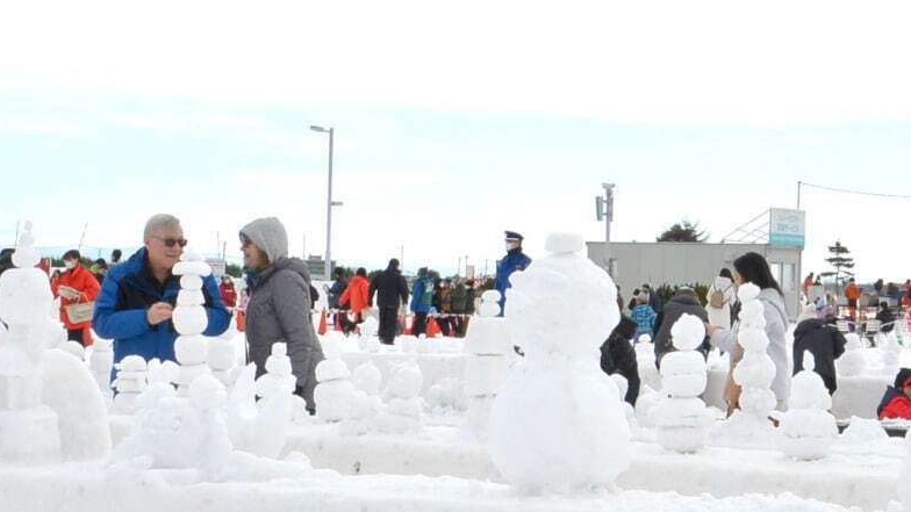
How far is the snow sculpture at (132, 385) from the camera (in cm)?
570.3
